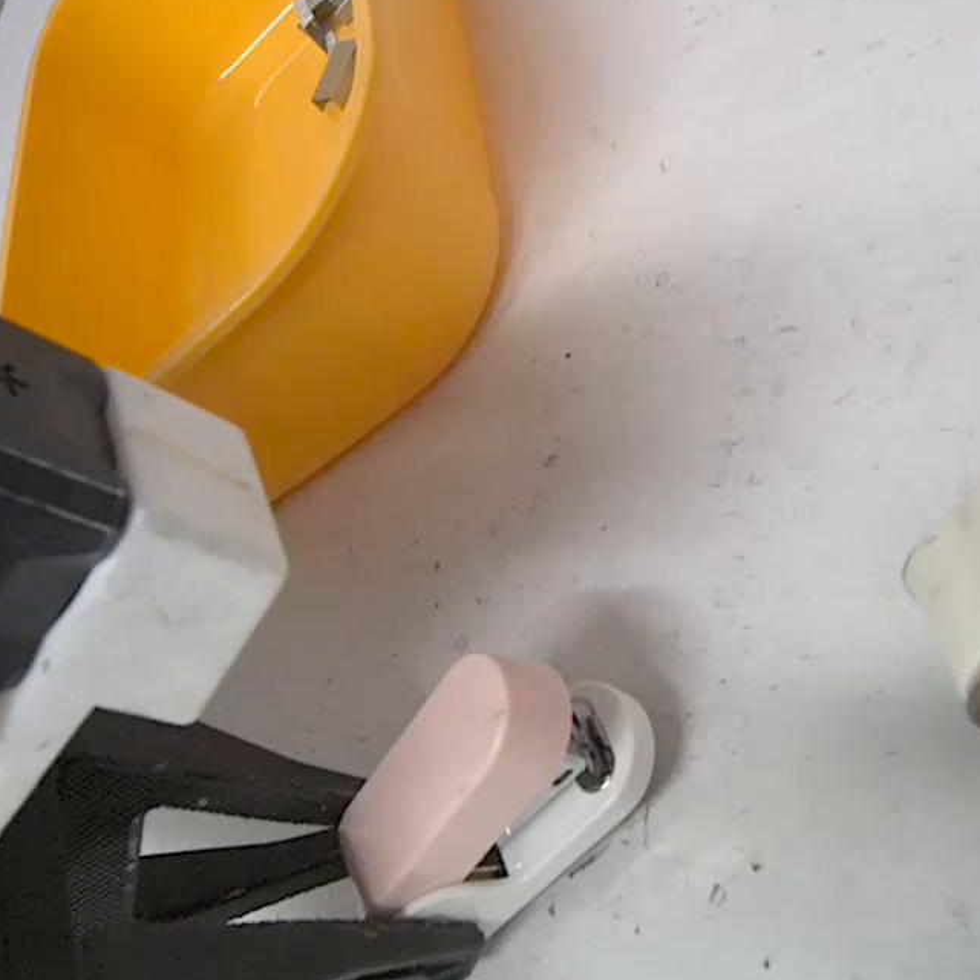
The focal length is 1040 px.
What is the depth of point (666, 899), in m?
0.203
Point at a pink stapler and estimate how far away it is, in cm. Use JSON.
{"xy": [516, 772], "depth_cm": 18.0}
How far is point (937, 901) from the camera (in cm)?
17.4
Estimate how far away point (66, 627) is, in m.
0.116
